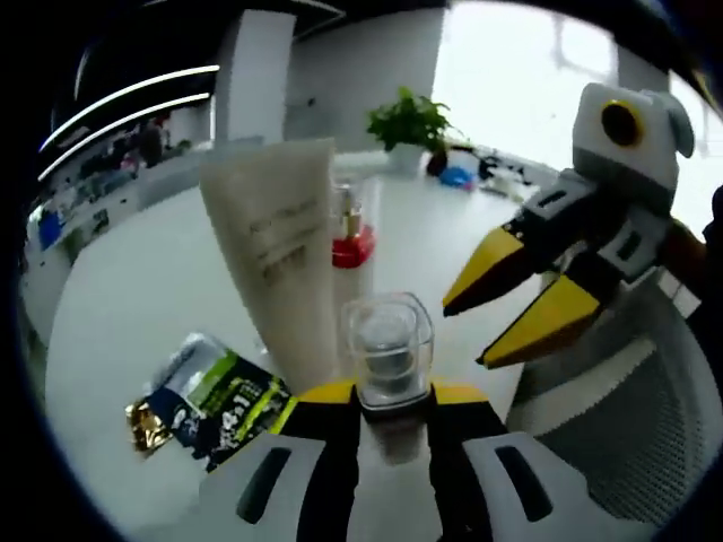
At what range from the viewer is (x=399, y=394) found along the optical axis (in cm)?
7.9

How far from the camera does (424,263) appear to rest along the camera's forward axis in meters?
0.36

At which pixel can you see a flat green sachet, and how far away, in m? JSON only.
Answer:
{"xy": [209, 401], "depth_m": 0.149}

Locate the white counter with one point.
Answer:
(136, 271)

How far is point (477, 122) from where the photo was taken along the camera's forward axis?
165.8cm

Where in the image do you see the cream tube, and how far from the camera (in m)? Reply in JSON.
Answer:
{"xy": [280, 254], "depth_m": 0.085}

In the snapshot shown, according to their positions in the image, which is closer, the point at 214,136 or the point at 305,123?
the point at 214,136

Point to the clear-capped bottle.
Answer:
[389,359]

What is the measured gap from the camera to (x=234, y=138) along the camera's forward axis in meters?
1.78

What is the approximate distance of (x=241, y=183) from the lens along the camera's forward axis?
0.204 feet

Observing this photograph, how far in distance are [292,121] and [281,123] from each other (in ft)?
1.71

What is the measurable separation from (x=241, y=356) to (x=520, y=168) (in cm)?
148.7

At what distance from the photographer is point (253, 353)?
0.670 feet

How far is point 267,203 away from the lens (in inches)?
2.88

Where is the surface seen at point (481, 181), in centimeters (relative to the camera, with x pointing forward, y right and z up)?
(88.8, 40.8, 40.4)

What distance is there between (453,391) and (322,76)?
3.25 meters

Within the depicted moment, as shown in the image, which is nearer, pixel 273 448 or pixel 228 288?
pixel 273 448

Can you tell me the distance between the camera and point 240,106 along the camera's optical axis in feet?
5.29

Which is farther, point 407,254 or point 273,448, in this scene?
point 407,254

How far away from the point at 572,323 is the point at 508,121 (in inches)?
86.44

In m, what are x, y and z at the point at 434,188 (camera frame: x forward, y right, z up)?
(0.752, 0.168, 0.300)
